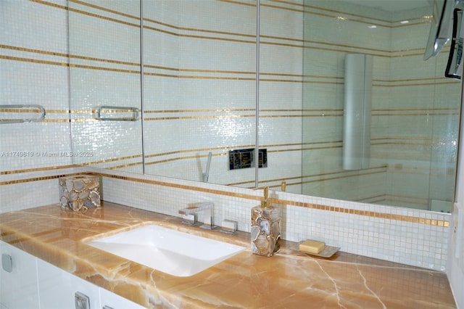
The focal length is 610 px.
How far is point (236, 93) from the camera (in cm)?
175.3
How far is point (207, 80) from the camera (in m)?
1.812
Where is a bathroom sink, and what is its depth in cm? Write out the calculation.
Pixel: (167, 249)
Opposite edges: (87, 243), (242, 250)
Size in the image = √((242 − 87)² + (250 − 243)²) = 155 px
Actual size ≈ 47.6 cm
Depth = focal length × actual size ÷ size in the image = 610 × 47.6 ÷ 155 = 187.3 cm
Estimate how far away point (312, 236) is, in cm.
170.8
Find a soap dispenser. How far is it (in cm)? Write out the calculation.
Pixel: (265, 228)
Opposite edges: (265, 255), (266, 186)
Size in the image = √((266 − 265)² + (255 − 186)²) = 69 px
Actual size ≈ 18.5 cm
Depth = focal length × actual size ÷ size in the image = 610 × 18.5 ÷ 69 = 163.6 cm
